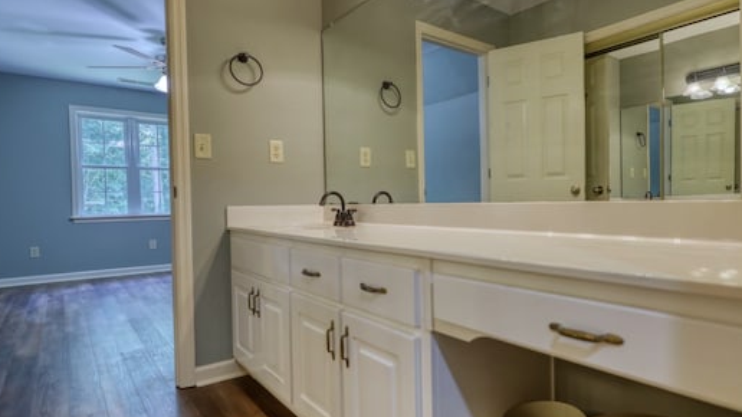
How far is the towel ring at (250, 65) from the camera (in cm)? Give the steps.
Edge pixels: (226, 69), (264, 69)
Real size: about 19.7 cm
Size in pixels = 264 - 226 = 38 px
Focal length: about 410 px
Depth = focal length * real size / size in pixels = 410 * 19.7 / 38 = 212.6 cm
